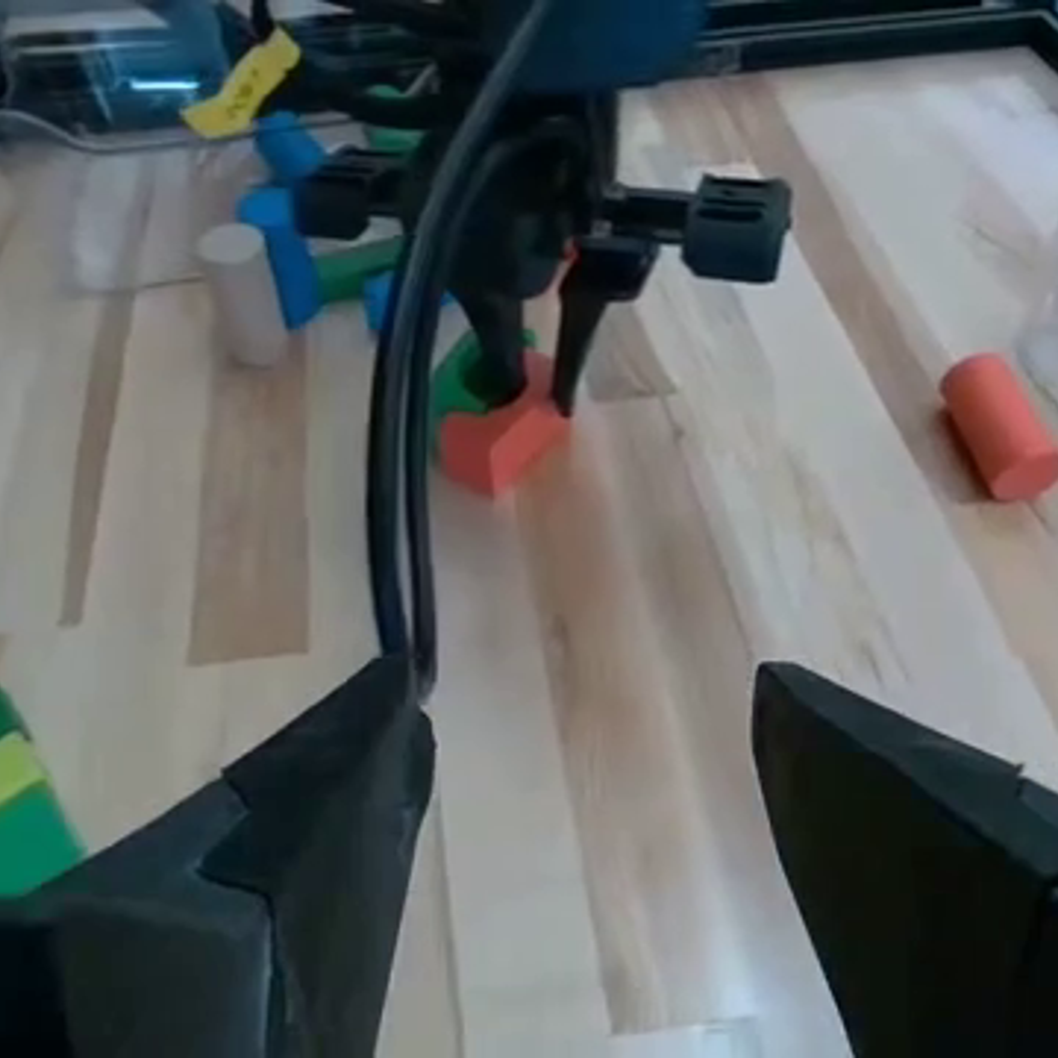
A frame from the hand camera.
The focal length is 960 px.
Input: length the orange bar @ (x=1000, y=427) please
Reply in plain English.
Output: Measured along its longest side, the orange bar @ (x=1000, y=427) is about 2.5 in.
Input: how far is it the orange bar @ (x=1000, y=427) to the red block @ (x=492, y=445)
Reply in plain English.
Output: The distance from the orange bar @ (x=1000, y=427) to the red block @ (x=492, y=445) is 8.3 in.
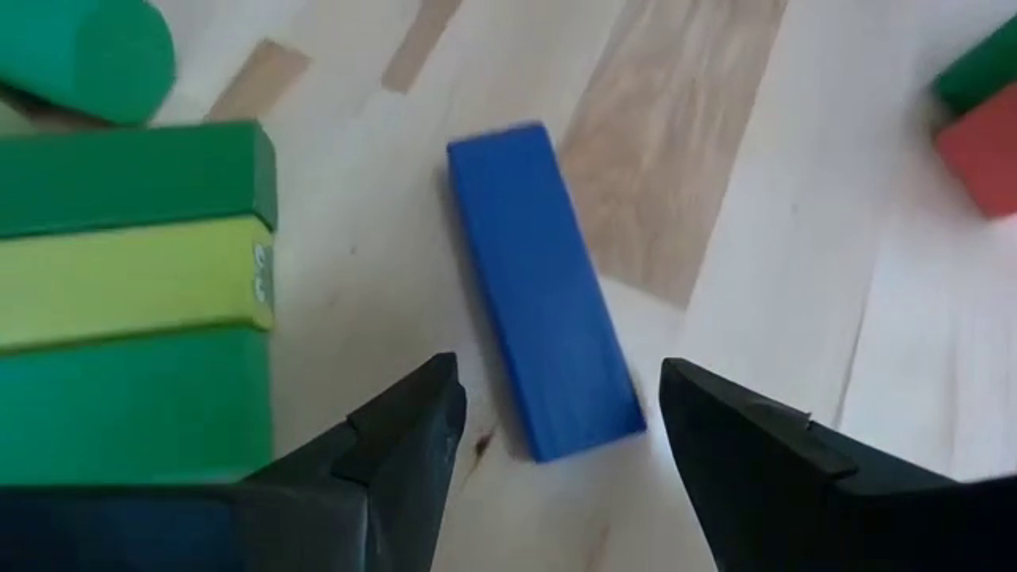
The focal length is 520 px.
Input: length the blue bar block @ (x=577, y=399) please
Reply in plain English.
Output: Measured along its longest side, the blue bar block @ (x=577, y=399) is about 2.9 in.
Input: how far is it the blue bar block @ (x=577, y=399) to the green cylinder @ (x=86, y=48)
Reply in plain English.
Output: The distance from the blue bar block @ (x=577, y=399) to the green cylinder @ (x=86, y=48) is 5.1 in.
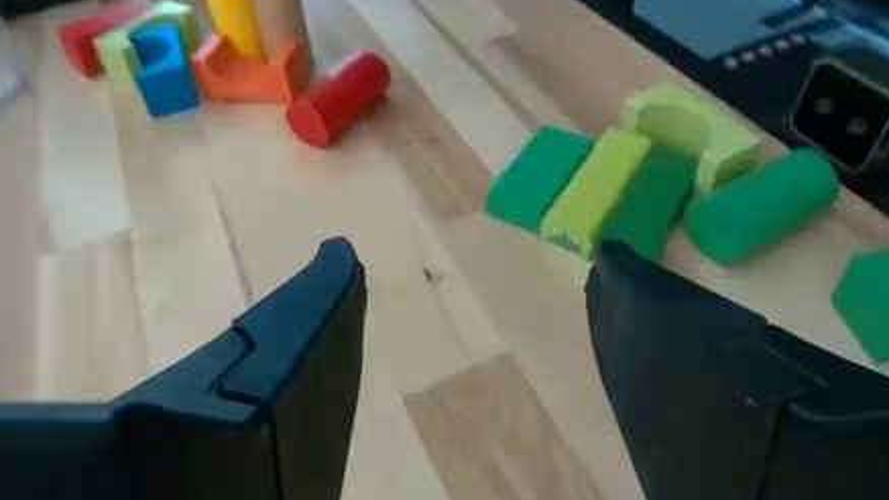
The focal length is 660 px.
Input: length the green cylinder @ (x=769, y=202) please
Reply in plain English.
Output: Measured along its longest side, the green cylinder @ (x=769, y=202) is about 2.6 in.
